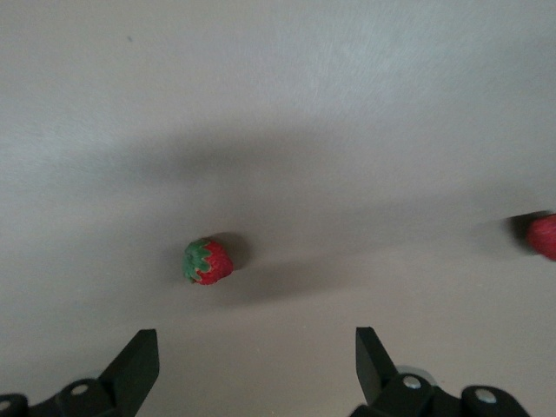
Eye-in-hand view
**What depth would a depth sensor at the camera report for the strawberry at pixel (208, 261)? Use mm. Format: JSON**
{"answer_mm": 223}

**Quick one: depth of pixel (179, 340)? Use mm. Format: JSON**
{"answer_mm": 273}

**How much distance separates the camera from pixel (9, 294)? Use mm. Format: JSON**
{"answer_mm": 267}

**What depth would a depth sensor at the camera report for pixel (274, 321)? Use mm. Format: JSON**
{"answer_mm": 265}

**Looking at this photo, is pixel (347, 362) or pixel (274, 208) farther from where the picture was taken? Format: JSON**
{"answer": "pixel (347, 362)"}

